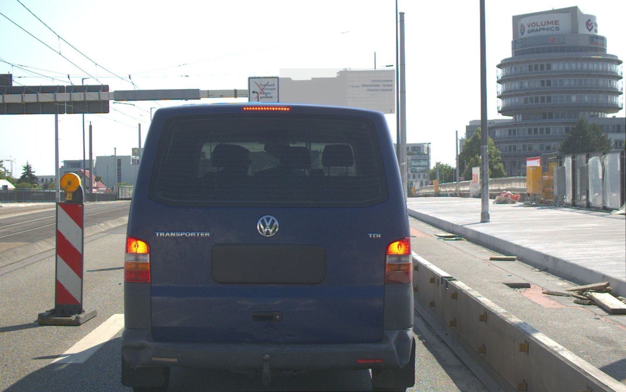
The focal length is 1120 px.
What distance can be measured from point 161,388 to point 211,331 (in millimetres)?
749

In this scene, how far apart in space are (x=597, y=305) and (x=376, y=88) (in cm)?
6526

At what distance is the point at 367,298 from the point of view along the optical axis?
21.9ft

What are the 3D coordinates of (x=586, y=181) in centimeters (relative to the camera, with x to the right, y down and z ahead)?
(957, -36, 3874)

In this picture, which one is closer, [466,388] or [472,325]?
[466,388]

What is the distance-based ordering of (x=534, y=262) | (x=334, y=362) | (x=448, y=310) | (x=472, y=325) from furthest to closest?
(x=534, y=262) → (x=448, y=310) → (x=472, y=325) → (x=334, y=362)

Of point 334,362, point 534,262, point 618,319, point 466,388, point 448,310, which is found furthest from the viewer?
point 534,262

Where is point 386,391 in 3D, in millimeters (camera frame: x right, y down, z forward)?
(477, 1243, 7038)

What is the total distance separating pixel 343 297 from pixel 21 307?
6.76 m

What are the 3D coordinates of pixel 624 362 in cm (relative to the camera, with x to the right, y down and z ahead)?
(261, 141, 928)

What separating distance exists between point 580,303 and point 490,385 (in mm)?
6449

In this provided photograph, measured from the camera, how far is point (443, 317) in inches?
448

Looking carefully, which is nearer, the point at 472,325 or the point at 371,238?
the point at 371,238

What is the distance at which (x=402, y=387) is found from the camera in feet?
23.1

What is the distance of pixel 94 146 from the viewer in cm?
1127

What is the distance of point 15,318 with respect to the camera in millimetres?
11520

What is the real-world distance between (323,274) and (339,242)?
224mm

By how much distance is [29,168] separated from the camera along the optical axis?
36.2 ft

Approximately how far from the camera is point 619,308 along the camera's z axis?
1292 cm

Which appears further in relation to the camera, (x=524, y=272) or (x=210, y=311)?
(x=524, y=272)

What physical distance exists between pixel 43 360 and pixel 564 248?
515 inches

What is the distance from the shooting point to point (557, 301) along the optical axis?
47.3ft

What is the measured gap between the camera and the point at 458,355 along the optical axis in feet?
31.3
